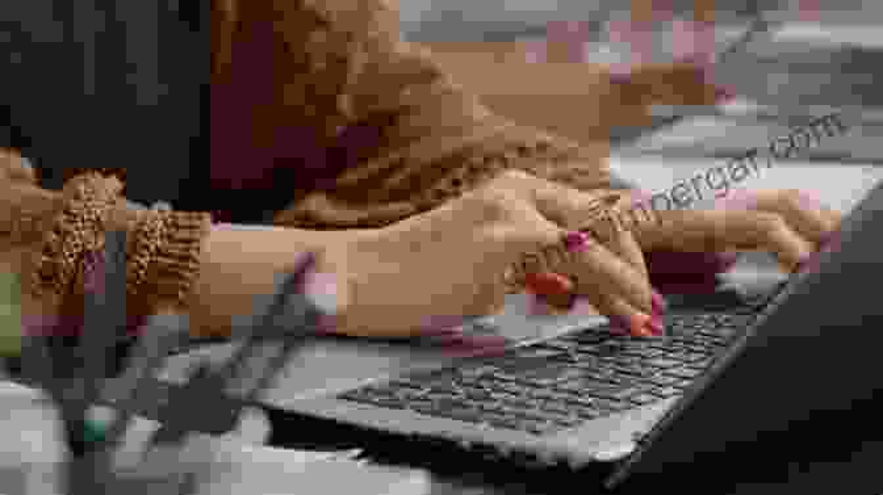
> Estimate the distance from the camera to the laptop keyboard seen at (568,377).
917 millimeters
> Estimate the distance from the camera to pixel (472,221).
1014 millimeters
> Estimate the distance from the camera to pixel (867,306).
764 millimeters
